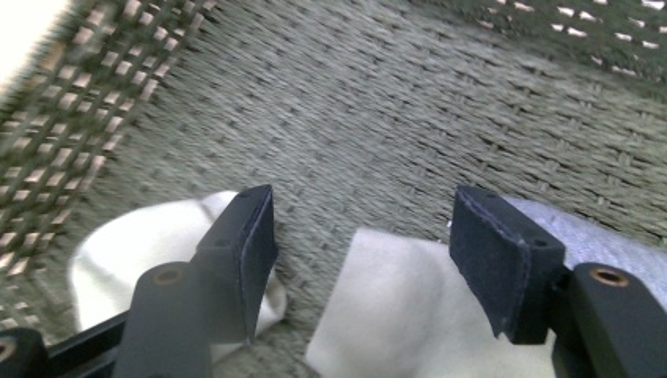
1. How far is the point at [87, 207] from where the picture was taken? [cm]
20.0 cm from the camera.
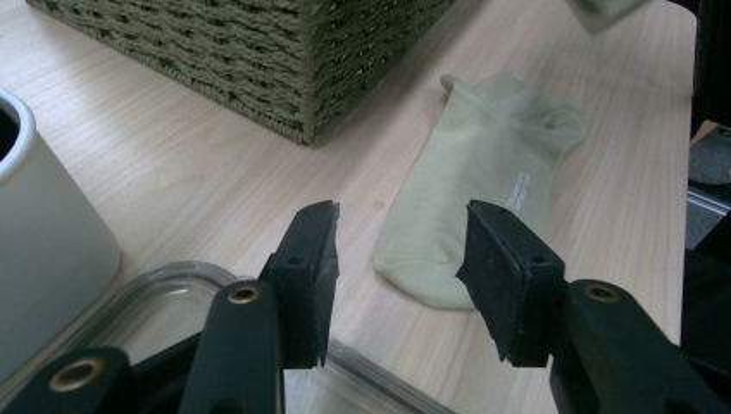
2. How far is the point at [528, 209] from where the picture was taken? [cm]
20.3 cm from the camera.
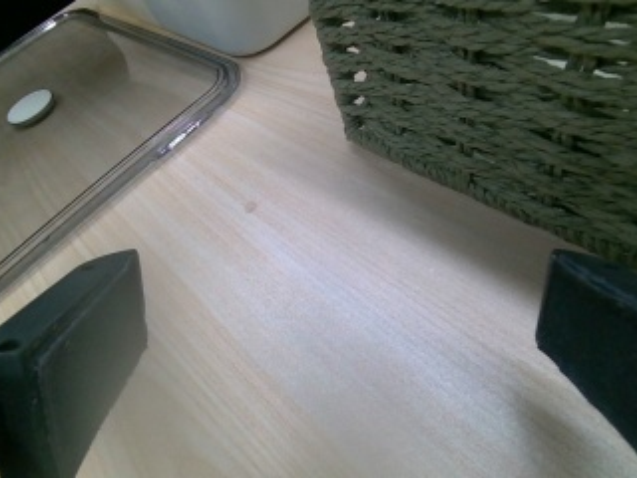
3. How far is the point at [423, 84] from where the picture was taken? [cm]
13.6 cm from the camera.
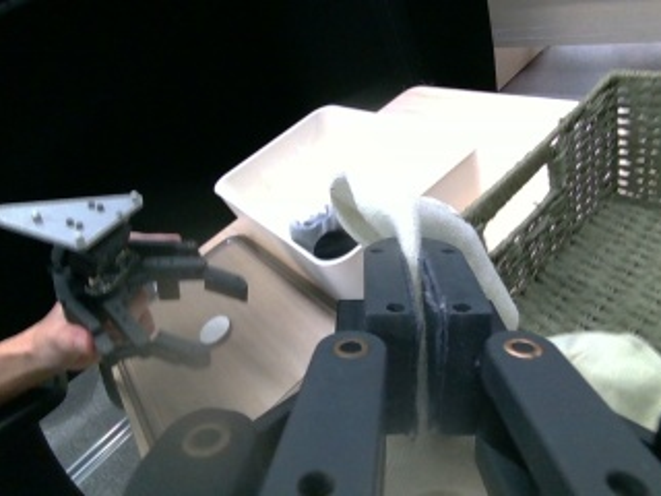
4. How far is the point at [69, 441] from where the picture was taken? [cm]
144.1 cm from the camera.
